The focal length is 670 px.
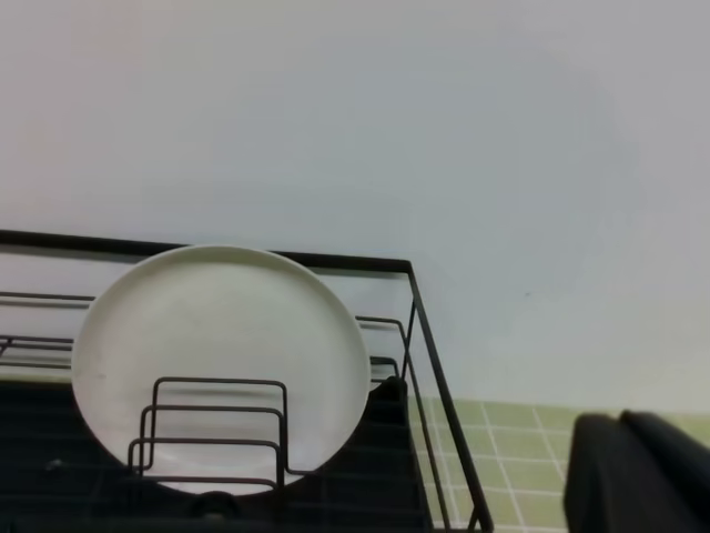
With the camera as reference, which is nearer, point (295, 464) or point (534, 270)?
point (295, 464)

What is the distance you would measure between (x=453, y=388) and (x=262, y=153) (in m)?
0.28

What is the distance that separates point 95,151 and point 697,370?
55.2 cm

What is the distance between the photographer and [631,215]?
54.0cm

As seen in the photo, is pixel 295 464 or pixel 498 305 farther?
pixel 498 305

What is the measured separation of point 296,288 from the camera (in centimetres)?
42.4

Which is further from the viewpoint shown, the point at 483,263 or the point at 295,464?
the point at 483,263

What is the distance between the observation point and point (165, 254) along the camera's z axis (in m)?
0.40

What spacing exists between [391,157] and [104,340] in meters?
0.24

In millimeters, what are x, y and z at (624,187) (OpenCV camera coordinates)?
(217, -76, 526)

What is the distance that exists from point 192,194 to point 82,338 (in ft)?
0.50

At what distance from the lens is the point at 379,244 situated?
1.787ft

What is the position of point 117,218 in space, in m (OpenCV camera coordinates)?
(-0.172, -0.052, 0.517)

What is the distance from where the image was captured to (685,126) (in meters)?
0.50

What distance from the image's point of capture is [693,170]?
1.710ft

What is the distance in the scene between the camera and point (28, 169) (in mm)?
491

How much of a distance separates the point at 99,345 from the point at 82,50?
197 millimetres

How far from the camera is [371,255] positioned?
21.69 inches

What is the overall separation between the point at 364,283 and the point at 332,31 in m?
0.20

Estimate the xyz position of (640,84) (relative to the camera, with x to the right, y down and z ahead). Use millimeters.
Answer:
(211, -142, 483)

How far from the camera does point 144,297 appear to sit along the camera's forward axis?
41.3 cm
